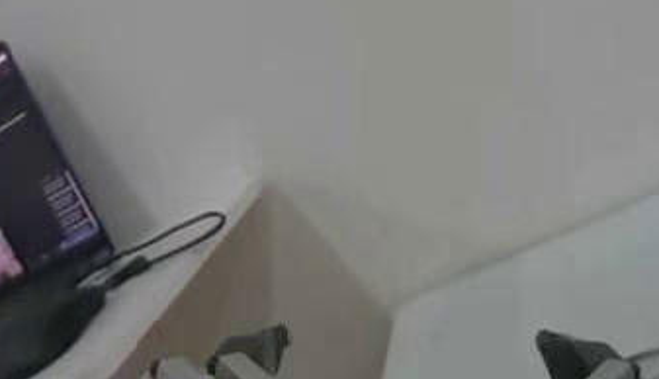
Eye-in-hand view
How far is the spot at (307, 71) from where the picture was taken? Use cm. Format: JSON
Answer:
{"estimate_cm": 67}
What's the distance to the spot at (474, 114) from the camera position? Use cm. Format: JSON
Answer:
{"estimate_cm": 64}
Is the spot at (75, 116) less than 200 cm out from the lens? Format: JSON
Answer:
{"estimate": true}
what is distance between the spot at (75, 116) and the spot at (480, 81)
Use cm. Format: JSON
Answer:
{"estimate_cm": 46}
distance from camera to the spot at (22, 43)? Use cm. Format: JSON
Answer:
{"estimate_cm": 75}
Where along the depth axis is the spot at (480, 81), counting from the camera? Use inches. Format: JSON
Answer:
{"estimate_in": 25}
